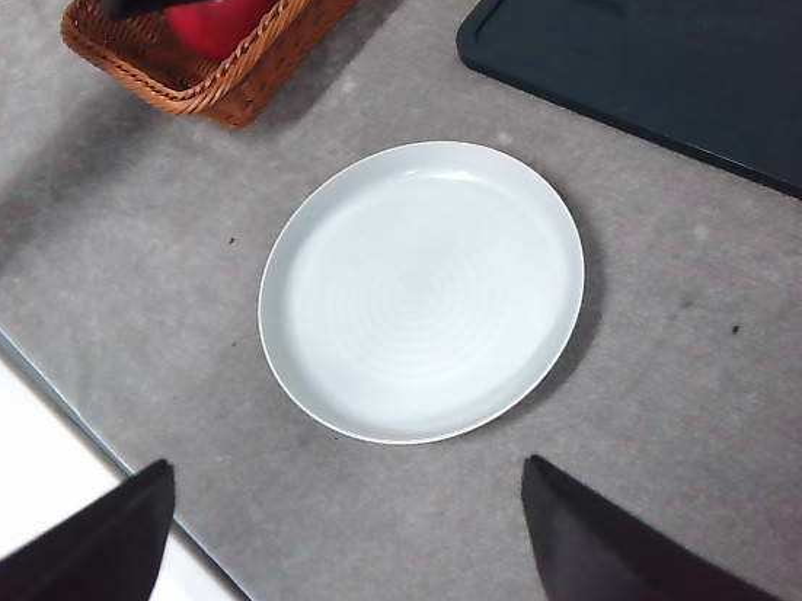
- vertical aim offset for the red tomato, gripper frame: 9.7 cm up
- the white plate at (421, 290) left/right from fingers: 4.2 cm to the right
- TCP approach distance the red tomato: 40.3 cm
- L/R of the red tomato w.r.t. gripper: left
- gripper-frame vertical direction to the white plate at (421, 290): down
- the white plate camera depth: 38.0 cm
